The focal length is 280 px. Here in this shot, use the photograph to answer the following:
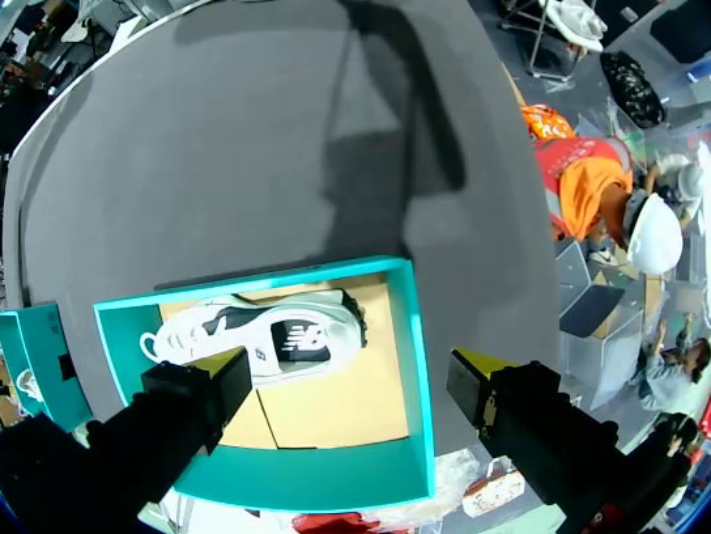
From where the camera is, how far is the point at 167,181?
0.35 metres

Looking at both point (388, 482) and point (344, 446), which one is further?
point (344, 446)

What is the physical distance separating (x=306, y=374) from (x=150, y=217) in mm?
351

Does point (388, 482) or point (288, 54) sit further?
point (288, 54)

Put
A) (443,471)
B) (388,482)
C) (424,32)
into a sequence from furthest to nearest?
(443,471), (424,32), (388,482)

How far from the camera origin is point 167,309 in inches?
14.09

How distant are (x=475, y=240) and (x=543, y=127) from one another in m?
1.09

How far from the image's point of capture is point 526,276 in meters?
0.37

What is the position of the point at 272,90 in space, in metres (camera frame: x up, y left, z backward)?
(0.266, 0.129, -0.348)

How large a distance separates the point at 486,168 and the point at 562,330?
1232 millimetres

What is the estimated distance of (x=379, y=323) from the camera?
36.4 cm

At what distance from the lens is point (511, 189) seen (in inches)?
14.21

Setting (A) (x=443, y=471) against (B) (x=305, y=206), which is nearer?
(B) (x=305, y=206)

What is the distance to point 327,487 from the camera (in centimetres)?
28.4

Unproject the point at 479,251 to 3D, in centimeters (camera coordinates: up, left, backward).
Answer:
(2.0, -17.5, -36.5)

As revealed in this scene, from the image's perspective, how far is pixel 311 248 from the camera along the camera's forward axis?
0.36 meters

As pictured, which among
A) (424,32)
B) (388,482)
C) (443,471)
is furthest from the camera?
(443,471)

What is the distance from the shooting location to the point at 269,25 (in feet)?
1.11

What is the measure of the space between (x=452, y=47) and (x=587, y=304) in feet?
4.82

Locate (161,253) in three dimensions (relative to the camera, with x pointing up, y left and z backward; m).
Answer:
(0.017, 0.308, -0.361)

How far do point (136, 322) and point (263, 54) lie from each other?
46.8cm

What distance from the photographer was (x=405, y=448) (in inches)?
13.64

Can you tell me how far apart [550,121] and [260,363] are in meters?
1.51
